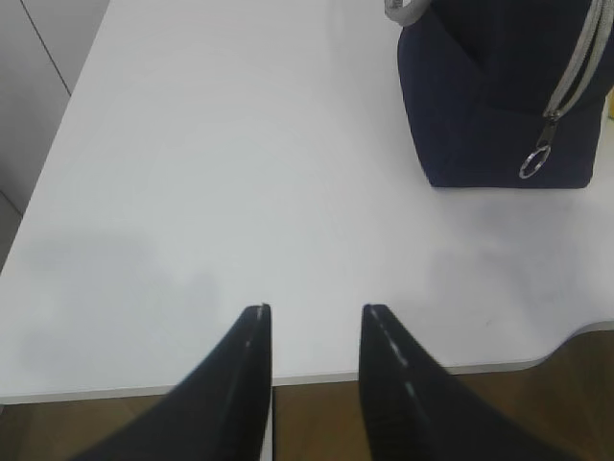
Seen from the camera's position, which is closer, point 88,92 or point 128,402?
point 128,402

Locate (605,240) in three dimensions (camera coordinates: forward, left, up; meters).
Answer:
(0.379, -0.238, -0.020)

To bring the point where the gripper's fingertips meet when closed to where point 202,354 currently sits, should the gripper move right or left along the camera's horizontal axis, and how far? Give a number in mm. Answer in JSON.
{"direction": "left", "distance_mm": 75}

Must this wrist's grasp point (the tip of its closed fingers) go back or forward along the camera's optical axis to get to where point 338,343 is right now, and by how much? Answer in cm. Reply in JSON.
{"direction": "forward", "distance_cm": 21.2}

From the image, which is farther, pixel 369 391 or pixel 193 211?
pixel 193 211

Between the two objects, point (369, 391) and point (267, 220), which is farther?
point (267, 220)

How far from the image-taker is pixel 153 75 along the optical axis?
53.5 cm

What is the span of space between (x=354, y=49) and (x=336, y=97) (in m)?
0.090

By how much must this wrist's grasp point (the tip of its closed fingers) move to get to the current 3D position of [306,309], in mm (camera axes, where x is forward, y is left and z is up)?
(229, 3, -38)

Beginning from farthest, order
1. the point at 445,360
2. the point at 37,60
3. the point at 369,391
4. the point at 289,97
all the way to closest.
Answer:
the point at 37,60, the point at 289,97, the point at 445,360, the point at 369,391

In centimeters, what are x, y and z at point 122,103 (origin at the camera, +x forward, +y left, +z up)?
(50.7, 19.7, 11.9)

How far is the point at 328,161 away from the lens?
17.44 inches

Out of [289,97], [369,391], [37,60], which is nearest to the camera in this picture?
[369,391]

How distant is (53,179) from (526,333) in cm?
41.8

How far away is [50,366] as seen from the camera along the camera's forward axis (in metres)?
0.329

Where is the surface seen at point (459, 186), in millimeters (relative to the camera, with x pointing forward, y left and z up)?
(408, -131, 24)

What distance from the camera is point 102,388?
319mm

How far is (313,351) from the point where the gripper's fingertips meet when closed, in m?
0.218

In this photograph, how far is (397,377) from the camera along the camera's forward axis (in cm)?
8.3

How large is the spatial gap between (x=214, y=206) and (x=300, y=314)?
5.12 inches

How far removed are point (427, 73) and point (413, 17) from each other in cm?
4.6

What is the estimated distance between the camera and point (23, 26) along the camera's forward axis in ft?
2.303

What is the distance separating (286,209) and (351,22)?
308 millimetres

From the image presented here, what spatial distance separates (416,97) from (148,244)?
10.58 inches

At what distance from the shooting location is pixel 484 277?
0.362m

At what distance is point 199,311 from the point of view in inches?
13.83

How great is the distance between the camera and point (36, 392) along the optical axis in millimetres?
319
